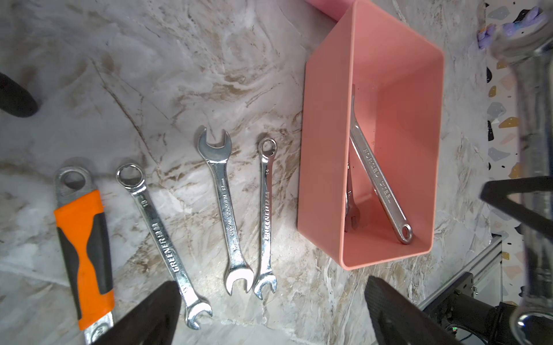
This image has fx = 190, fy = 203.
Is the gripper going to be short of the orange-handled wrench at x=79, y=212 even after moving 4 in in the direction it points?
no
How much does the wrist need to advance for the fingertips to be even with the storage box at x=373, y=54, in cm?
20.7
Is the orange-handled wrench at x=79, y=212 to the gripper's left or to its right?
left
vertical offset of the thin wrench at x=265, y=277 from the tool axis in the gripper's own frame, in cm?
11.4 down
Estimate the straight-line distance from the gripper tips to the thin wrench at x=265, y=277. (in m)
0.148
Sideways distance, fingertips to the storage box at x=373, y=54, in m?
0.119 right
